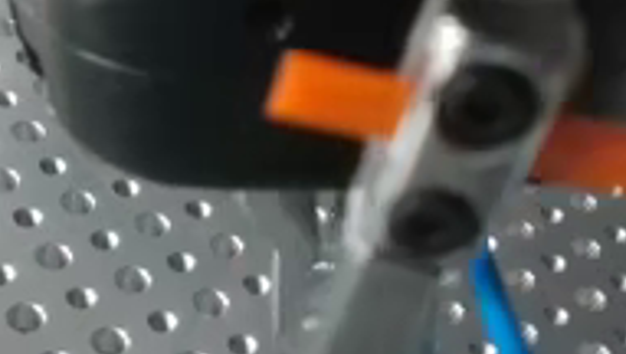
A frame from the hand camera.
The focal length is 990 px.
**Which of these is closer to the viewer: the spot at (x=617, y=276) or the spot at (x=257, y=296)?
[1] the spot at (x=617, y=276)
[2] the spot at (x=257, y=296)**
[2]

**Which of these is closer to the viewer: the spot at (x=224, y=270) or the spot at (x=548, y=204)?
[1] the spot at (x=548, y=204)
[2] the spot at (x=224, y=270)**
[2]

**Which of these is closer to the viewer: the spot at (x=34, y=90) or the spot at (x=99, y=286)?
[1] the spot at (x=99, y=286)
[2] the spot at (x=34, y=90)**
[1]

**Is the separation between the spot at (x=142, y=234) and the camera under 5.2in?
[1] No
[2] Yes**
[1]

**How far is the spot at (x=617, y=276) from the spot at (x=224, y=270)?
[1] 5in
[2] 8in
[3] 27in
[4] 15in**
[1]

